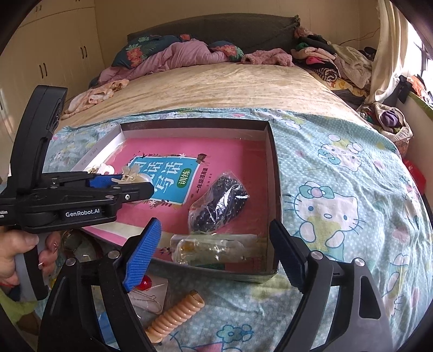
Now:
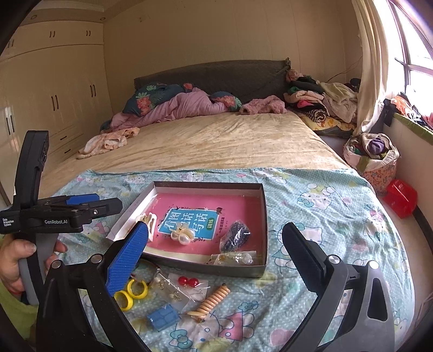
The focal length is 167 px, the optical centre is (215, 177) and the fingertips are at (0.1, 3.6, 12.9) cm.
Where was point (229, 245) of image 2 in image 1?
[205, 220]
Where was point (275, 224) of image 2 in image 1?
[289, 184]
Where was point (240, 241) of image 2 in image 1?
[230, 211]
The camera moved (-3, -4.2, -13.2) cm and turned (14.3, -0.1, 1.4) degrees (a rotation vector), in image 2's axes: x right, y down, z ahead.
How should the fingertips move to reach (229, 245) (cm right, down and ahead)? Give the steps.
Match in image 1: (205, 220)
Lens distortion: too large to triangulate
Estimated depth ≈ 25.5 cm
Right of the camera ≈ 2.3 cm
Down from the camera ≈ 11.1 cm
From the fingertips = (right, down, depth) − fingertips = (2.3, 11.1, 25.5) − (0.1, 3.6, 12.9) = (2.2, 7.5, 12.6) cm
Would the fingertips close on that exact spot? no
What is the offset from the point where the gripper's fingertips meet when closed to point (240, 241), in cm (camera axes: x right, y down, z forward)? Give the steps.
Match in image 1: (230, 211)
Lens distortion: too large to triangulate
Estimated depth ≈ 27.1 cm
Right of the camera ≈ 4.5 cm
Down from the camera ≈ 11.0 cm
From the fingertips = (right, down, depth) − fingertips = (4.5, 11.0, 27.1) − (0.1, 3.6, 12.9) = (4.4, 7.4, 14.2) cm
Would the fingertips close on that exact spot? no
